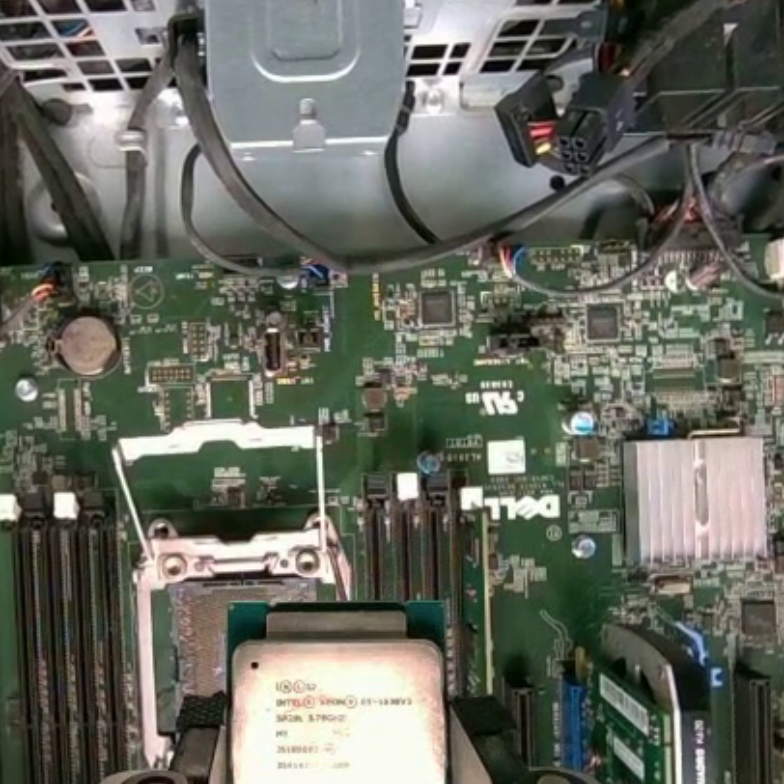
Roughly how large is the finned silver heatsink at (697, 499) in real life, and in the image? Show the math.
Physical size ≈ 4.6 cm
Endpoints: (626, 503), (765, 496)
Size in pixels = √((765 - 626)² + (503 - 496)²) = 139 px
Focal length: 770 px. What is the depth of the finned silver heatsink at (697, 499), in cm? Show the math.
Depth = focal length · physical size / size in pixels = 770 · 4.6 / 139 = 25.5 cm
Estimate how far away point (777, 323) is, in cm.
26.4
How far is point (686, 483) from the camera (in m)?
0.259
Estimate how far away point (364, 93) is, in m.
0.187
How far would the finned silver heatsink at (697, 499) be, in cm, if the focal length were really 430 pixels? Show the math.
Depth = focal length · physical size / size in pixels = 430 · 4.6 / 139 = 14.2 cm
